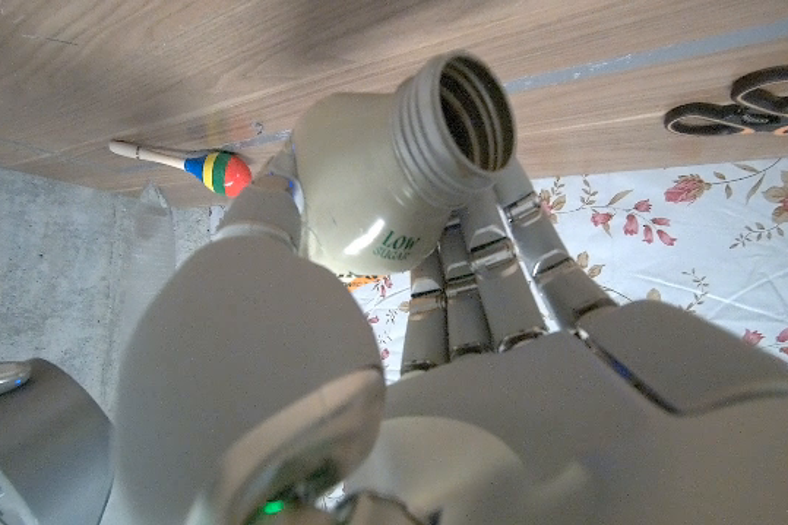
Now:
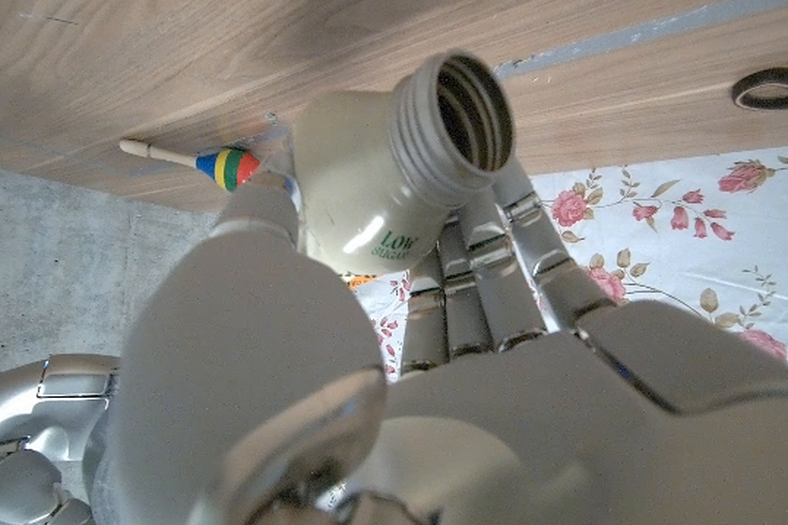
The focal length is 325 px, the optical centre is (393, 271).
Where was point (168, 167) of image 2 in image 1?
[156, 167]
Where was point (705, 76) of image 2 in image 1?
[640, 107]
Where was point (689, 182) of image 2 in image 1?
[640, 192]
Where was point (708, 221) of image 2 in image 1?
[654, 228]
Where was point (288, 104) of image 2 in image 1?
[274, 116]
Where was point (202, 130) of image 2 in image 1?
[191, 135]
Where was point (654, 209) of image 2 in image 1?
[609, 216]
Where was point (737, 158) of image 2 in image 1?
[680, 172]
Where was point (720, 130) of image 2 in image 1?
[662, 149]
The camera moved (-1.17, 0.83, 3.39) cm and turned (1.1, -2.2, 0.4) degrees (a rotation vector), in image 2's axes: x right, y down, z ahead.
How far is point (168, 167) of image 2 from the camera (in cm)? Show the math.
Match in image 1: (156, 167)
Lens distortion: small, but non-square pixels can throw off triangulation
Depth by eye ~ 55.0 cm
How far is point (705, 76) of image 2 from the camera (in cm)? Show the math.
Match in image 1: (640, 107)
Lens distortion: small, but non-square pixels can throw off triangulation
Depth by eye ~ 26.9 cm
